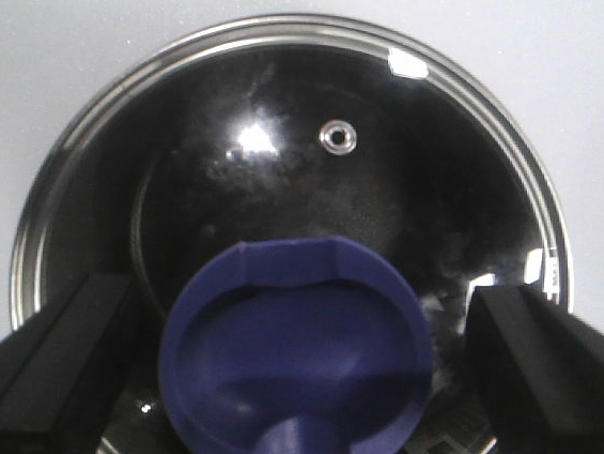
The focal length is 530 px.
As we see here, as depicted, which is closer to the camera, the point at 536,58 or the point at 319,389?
the point at 319,389

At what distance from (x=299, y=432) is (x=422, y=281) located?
143 millimetres

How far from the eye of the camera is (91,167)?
0.152m

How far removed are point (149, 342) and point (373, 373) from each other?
0.454ft

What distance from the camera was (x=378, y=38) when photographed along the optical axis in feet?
0.482

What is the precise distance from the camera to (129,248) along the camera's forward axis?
0.229 meters

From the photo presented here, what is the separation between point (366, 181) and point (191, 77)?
114 mm

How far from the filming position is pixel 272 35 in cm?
14.5

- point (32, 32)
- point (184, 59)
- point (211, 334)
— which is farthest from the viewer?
point (32, 32)

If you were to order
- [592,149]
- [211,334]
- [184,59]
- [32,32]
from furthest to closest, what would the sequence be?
[592,149], [32,32], [184,59], [211,334]

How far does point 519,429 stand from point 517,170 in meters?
0.082

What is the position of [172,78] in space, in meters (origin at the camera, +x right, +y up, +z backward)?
(-0.036, 0.041, -0.144)

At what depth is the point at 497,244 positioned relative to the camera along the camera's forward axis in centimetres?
18.0

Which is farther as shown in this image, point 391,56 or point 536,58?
point 536,58

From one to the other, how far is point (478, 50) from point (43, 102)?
7.63 inches

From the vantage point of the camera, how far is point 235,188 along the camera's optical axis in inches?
9.44

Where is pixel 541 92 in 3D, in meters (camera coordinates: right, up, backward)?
(0.109, 0.061, -0.239)

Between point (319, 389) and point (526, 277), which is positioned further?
point (526, 277)

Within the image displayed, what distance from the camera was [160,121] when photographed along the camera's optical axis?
16.3cm

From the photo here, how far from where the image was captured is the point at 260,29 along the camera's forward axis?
0.479ft

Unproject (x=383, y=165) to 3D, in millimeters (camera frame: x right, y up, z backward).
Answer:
(37, 28, -239)

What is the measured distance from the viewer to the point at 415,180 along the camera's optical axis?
23.8 cm

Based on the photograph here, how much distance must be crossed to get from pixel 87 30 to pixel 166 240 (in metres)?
0.097
